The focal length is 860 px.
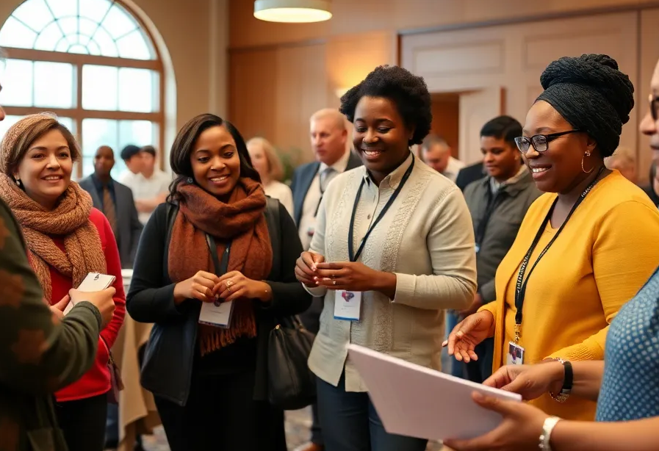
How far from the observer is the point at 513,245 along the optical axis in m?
2.20

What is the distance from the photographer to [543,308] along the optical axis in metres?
1.96

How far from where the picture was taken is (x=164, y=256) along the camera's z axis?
9.45ft

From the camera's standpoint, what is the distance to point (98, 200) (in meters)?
6.00

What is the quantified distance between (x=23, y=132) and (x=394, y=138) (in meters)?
1.16

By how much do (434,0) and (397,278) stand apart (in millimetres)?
7673

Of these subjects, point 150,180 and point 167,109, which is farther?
point 167,109

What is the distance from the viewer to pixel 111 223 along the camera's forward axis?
597 cm

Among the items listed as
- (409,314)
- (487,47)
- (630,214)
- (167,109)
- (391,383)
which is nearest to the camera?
(391,383)

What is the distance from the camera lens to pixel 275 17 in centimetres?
714

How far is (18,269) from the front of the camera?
144 cm

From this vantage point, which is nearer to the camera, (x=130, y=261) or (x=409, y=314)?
(x=409, y=314)

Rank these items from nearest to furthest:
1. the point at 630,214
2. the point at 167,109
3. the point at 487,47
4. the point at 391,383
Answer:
the point at 391,383 < the point at 630,214 < the point at 487,47 < the point at 167,109

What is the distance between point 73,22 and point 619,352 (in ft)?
34.8

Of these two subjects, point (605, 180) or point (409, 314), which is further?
point (409, 314)

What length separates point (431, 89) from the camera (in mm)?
9727

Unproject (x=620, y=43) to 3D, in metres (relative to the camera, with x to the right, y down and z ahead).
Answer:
(2.82, -1.76, 8.22)

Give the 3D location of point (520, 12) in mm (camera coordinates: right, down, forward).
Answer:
(2004, -2239, 8915)

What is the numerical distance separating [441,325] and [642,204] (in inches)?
37.9

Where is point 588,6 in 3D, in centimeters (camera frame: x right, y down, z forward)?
(257, -217, 841)

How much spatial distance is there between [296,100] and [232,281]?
8.73m

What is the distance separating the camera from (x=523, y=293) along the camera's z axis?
2040mm
